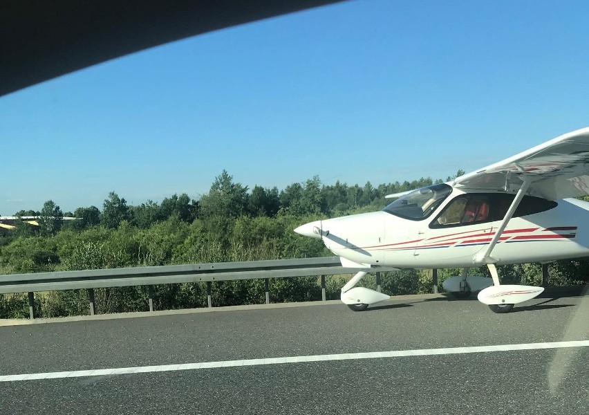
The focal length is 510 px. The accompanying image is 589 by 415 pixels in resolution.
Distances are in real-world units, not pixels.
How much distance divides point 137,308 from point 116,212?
7.74 m

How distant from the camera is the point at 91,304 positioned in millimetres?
8211

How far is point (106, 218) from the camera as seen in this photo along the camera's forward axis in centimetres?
1525

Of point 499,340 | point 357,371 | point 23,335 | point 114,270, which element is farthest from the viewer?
point 114,270

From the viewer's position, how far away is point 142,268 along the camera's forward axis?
8.23 m

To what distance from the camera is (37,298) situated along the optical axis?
9078 millimetres

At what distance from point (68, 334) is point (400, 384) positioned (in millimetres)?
4483

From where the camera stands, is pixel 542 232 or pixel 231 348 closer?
pixel 231 348

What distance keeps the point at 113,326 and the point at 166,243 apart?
15.2ft

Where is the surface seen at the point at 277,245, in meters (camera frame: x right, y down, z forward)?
(-0.37, 0.83, 11.24)

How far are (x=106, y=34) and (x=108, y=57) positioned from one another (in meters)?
0.66

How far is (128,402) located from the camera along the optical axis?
4.05m

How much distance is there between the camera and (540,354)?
16.2 feet

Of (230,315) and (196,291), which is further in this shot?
(196,291)

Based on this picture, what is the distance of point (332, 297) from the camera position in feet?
30.3

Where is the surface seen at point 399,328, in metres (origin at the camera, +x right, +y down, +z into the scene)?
(1.29, 1.48, 6.27)

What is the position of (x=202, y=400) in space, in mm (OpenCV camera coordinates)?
(-728, 1530, 4051)

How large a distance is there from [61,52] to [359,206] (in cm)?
677

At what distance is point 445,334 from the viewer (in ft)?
19.2

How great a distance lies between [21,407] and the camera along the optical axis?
401 centimetres

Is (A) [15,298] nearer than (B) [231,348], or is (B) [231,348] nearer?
(B) [231,348]

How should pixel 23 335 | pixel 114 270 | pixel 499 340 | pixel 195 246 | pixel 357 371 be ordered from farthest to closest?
pixel 195 246 → pixel 114 270 → pixel 23 335 → pixel 499 340 → pixel 357 371

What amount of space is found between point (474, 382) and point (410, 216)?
3737mm
